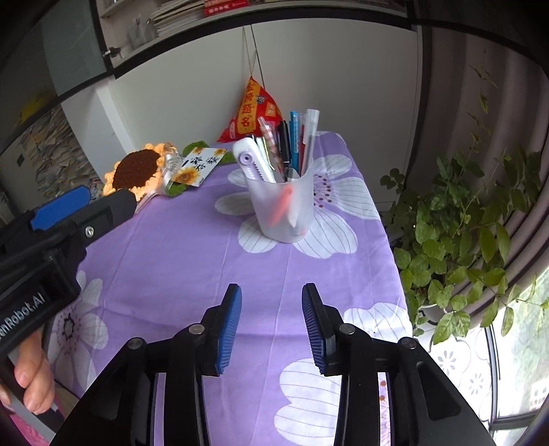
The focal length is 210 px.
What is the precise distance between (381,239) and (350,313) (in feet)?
0.35

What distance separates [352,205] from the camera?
287 mm

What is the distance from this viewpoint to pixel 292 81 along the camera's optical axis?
1.682 ft

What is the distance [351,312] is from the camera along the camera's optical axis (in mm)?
194

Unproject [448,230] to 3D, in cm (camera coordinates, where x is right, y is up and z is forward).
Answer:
(39.5, 0.9, 35.5)

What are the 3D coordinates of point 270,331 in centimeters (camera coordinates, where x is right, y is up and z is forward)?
(-0.2, -9.7, 19.7)

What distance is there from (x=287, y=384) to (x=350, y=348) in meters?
0.14

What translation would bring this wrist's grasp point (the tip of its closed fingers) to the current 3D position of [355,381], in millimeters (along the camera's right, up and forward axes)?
(25, -9, -79)

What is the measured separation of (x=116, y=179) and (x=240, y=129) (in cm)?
33.7

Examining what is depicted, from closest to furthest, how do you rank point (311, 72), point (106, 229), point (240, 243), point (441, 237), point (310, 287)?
1. point (106, 229)
2. point (310, 287)
3. point (240, 243)
4. point (441, 237)
5. point (311, 72)

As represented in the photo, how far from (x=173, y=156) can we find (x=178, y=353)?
382mm

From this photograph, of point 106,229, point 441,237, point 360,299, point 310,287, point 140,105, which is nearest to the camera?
point 106,229

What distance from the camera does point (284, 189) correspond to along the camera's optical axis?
0.20 m

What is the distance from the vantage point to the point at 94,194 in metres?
0.87

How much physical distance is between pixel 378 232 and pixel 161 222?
13.45 inches

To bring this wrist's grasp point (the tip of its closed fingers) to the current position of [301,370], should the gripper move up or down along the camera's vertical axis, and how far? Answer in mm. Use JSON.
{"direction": "down", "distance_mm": 90}

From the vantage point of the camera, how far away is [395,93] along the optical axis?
497 millimetres

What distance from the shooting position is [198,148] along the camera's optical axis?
41.4cm

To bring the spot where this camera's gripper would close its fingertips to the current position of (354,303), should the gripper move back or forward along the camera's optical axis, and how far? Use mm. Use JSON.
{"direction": "forward", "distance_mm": 70}

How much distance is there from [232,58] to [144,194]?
1.520 feet

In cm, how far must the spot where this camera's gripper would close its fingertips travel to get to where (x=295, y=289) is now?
9.9

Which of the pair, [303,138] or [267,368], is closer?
[267,368]

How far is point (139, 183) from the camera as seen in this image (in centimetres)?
36.7

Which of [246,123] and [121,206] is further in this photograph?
[246,123]

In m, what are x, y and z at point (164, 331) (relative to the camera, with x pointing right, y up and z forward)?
(-0.128, -0.115, 0.208)

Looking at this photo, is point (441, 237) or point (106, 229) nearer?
point (106, 229)

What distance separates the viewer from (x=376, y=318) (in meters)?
0.18
